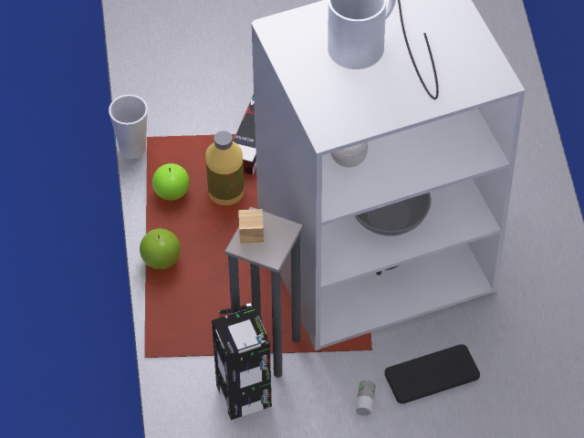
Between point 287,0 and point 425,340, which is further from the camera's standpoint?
point 287,0

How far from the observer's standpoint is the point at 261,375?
2.925 metres

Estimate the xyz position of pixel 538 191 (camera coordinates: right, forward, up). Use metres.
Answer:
(0.419, 3.260, 0.047)

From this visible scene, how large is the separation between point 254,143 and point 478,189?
43.7cm

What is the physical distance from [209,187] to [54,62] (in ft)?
3.889

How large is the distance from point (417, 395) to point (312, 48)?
59.6 cm

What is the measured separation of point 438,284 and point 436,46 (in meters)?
0.503

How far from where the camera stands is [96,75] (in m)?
4.283

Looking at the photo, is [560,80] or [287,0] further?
[560,80]

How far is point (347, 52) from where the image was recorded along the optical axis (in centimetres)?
272.8

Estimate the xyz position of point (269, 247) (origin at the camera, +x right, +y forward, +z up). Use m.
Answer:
(-0.033, 2.818, -0.042)

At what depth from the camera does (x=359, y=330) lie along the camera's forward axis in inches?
121.30

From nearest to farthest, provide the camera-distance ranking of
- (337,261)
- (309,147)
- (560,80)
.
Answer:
(309,147) < (337,261) < (560,80)

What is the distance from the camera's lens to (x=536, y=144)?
10.892 ft

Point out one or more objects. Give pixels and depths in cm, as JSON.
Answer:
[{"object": "cup", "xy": [130, 124], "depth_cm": 321.7}, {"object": "phone", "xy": [432, 373], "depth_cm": 303.5}]

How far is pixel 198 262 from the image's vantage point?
317.3cm

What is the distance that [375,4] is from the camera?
2743 mm

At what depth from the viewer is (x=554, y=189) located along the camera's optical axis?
128.42 inches
